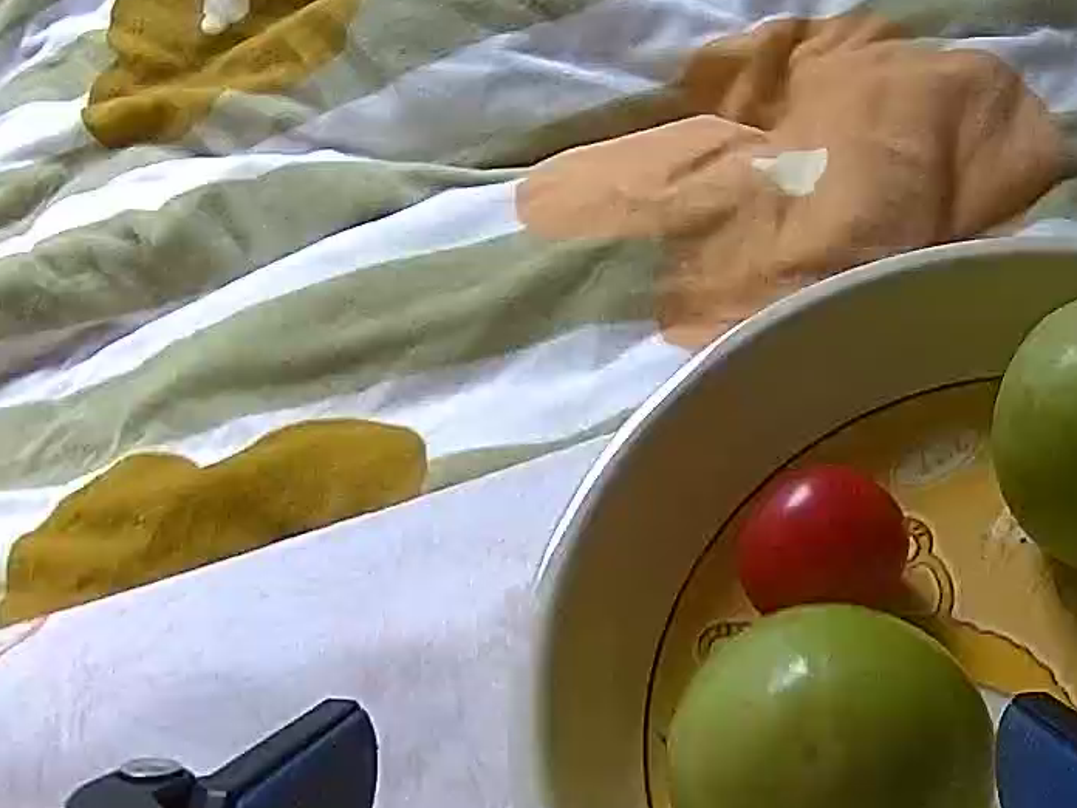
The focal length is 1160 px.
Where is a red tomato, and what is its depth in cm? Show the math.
Pixel: (827, 536)
Edges: (736, 542), (906, 533)
Size in the image = sqrt((906 - 736)^2 + (542 - 533)^2) = 170 px
True size ≈ 3.3 cm
Depth = focal length * true size / size in the image = 1160 * 3.3 / 170 = 22.5 cm
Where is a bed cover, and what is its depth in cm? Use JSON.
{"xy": [302, 200], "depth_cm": 64.8}
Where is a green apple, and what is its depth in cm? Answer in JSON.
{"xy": [827, 745], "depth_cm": 16.7}
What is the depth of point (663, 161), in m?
0.595
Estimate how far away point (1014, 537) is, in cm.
23.3
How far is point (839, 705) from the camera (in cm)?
16.8
